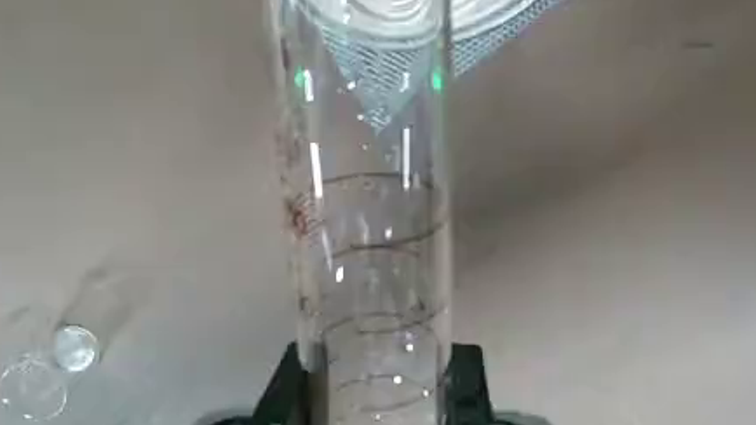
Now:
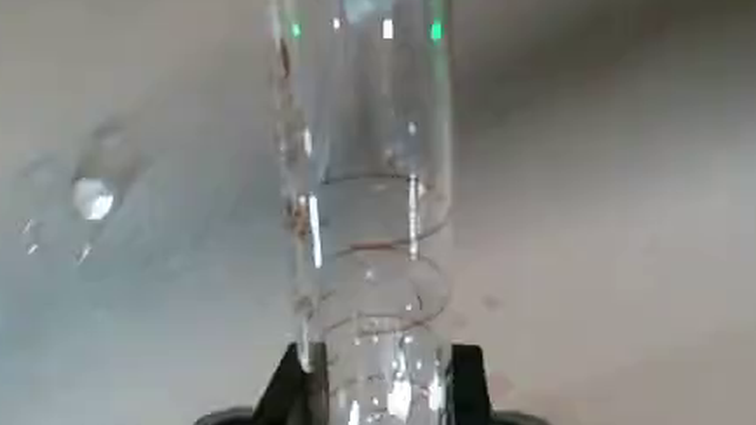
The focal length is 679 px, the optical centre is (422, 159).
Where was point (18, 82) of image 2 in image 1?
[12, 225]
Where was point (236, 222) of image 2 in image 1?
[224, 368]
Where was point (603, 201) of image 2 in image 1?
[601, 330]
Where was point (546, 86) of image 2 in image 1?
[535, 213]
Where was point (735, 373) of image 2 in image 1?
out of view
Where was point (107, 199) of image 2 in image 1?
[88, 350]
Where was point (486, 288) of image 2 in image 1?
out of view
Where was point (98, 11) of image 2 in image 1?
[101, 152]
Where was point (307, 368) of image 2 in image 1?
on the gripper
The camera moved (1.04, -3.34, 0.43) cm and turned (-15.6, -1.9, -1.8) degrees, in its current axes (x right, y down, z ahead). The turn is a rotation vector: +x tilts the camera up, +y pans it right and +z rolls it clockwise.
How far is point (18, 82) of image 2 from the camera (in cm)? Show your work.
Match in image 1: (12, 225)
Lens distortion: small
Without the rotation = (12, 225) rotated by (15.6, 1.9, 1.8) degrees = (38, 27)
Parallax in y = 27 - 82 = -55 px
Pixels from centre = 27 - 159 = -132 px
Depth = (focal length · move down - pixels from centre · move ahead) / parallax = (679 · (-3.34) - (-132) · 0.43) / (-55) = (-2267.86 - (-56.76)) / (-55) = -2211.1 / (-55) = 40.2 cm
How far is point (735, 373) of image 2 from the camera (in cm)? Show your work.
Match in image 1: out of view, so can't triangulate
Depth ≈ 51.0 cm
